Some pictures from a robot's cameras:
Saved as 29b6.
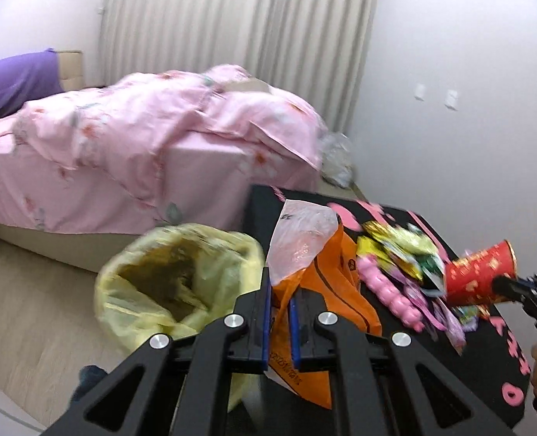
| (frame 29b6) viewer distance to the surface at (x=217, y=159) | 21 inches |
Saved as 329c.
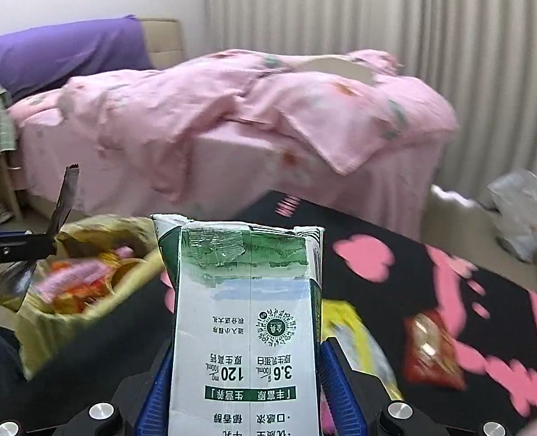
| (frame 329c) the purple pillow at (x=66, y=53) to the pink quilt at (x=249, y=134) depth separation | 37 inches |
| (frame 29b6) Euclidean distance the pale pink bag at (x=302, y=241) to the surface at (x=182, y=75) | 28 inches |
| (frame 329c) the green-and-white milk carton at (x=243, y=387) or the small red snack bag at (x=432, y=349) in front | The green-and-white milk carton |
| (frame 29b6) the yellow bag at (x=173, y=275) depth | 14 inches |
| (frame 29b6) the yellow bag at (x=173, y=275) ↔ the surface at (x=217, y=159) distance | 12 inches |
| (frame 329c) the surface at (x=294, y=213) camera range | 19 inches |
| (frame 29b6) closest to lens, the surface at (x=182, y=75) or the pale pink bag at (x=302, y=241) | The pale pink bag at (x=302, y=241) |
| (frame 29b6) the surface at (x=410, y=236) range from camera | 15 inches |
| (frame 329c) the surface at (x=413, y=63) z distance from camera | 73 inches |
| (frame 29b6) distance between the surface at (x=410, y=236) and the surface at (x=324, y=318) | 16 inches |
